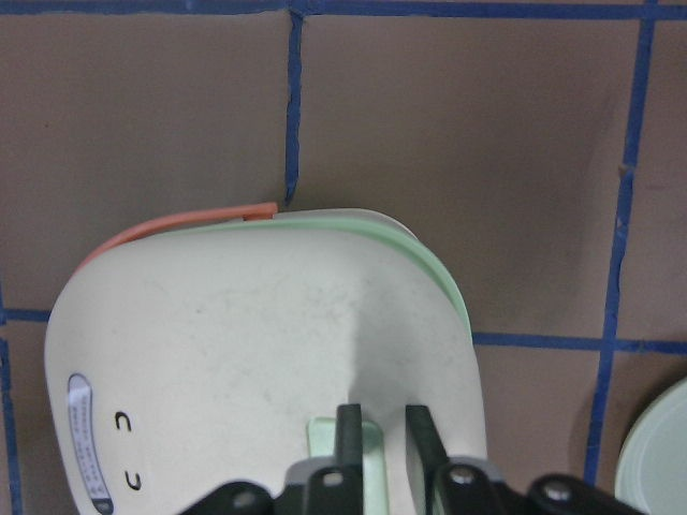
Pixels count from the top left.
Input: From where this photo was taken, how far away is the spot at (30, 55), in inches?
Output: 14.8 inches.
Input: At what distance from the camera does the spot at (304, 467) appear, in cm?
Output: 12.5 centimetres.
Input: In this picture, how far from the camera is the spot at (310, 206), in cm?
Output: 37.8 centimetres.
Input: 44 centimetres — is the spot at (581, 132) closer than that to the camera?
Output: Yes.
